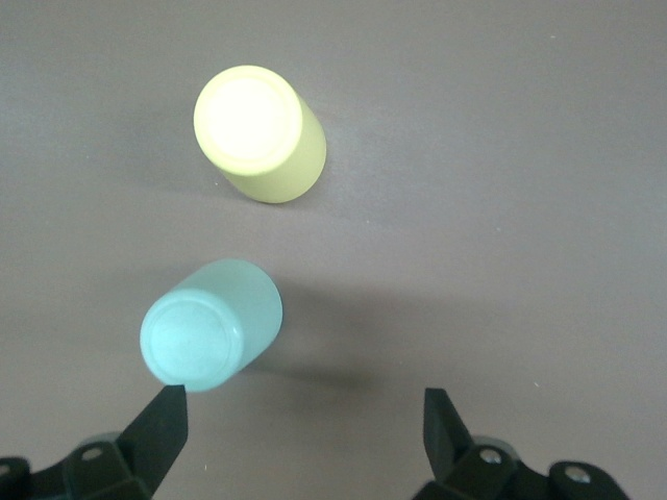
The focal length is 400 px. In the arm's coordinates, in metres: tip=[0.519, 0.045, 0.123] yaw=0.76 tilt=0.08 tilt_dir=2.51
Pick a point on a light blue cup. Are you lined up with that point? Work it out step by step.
Light blue cup: pixel (219, 318)
Going straight down, the gripper lands at: (322, 328)
Gap right in the image: about -0.049 m
Gap up in the image: about 0.025 m
Image right, in the arm's axes = (cos(yaw), sin(yaw)) = (cos(0.76), sin(0.76)) = (0.725, 0.689)
Image up, in the arm's axes = (-sin(yaw), cos(yaw)) = (-0.689, 0.725)
Move = gap right * image right + gap up * image up = -0.049 * (0.725, 0.689) + 0.025 * (-0.689, 0.725) = (-0.053, -0.016) m
Target = tip + move = (0.519, 0.045) + (-0.053, -0.016) = (0.466, 0.029) m
Distance to move = sqrt((-0.053)^2 + (-0.016)^2) = 0.055 m
Lined up (within 0.02 m)? 0.055 >= 0.02, so no
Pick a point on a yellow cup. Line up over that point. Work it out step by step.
Yellow cup: pixel (257, 130)
Going straight down, the gripper lands at: (322, 328)
Gap right in the image: about -0.027 m
Gap up in the image: about 0.120 m
Image right, in the arm's axes = (cos(yaw), sin(yaw)) = (cos(0.76), sin(0.76)) = (0.725, 0.689)
Image up, in the arm's axes = (-sin(yaw), cos(yaw)) = (-0.689, 0.725)
Move = gap right * image right + gap up * image up = -0.027 * (0.725, 0.689) + 0.120 * (-0.689, 0.725) = (-0.102, 0.068) m
Target = tip + move = (0.519, 0.045) + (-0.102, 0.068) = (0.417, 0.113) m
Distance to move = sqrt((-0.102)^2 + 0.068^2) = 0.123 m
Already lined up (within 0.02 m)? 0.123 >= 0.02, so no
